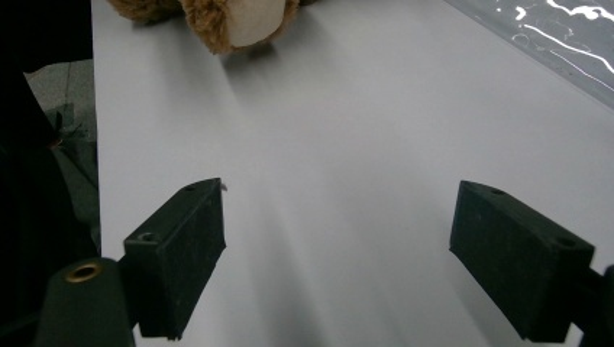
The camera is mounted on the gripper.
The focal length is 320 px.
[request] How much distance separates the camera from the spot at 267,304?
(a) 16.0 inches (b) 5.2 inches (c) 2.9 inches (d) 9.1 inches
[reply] (b)
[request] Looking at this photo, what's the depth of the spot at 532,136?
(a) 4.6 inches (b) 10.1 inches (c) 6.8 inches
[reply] (c)
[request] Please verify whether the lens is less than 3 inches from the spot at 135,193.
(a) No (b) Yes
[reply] (a)
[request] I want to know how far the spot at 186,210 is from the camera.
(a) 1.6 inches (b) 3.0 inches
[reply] (b)
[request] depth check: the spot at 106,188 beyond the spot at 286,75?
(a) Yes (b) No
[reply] (b)
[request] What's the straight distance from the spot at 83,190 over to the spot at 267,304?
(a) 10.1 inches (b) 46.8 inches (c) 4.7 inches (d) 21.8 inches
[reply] (a)
